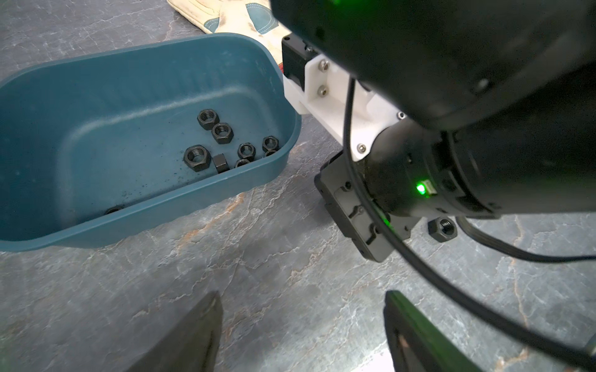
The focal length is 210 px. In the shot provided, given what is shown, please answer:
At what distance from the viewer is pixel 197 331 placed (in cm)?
7.3

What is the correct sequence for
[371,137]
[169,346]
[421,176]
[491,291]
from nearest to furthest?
1. [169,346]
2. [421,176]
3. [371,137]
4. [491,291]

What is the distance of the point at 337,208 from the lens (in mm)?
133

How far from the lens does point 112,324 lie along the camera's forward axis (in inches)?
6.72

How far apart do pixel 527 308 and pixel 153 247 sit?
0.37m

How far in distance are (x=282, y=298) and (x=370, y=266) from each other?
0.09m

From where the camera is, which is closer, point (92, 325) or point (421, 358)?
point (421, 358)

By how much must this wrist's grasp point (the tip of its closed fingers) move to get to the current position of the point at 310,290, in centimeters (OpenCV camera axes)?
(1.0, 4.4, 10.0)

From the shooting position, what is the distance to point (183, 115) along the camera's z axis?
0.26 m

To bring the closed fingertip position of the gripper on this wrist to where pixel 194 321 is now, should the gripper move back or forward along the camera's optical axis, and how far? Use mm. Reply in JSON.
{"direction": "back", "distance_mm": 22}

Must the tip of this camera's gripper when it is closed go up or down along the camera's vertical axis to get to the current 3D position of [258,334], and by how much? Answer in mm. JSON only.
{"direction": "down", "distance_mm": 71}

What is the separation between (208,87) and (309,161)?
0.16 meters

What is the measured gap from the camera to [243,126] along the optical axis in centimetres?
25.9

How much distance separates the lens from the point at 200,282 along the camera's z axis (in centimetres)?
18.9

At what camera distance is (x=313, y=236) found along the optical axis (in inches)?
8.53

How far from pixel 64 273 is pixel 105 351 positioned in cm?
7.4

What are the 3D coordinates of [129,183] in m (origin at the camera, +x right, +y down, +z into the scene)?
(-0.176, 0.000, 0.216)

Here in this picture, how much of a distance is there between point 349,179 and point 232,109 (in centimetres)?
20.0

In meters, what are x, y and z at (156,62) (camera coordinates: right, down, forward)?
(-0.152, -0.119, 0.220)

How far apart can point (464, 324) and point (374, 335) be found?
0.09m

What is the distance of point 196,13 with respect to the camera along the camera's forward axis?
319 millimetres

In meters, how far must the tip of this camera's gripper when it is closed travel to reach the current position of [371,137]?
0.09

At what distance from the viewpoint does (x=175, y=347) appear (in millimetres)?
63

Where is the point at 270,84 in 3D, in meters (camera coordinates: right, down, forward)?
(-0.034, -0.104, 0.237)

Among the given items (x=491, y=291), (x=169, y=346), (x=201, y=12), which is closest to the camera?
(x=169, y=346)

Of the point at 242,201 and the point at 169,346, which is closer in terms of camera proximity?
the point at 169,346

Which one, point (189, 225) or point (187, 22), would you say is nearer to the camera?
point (189, 225)
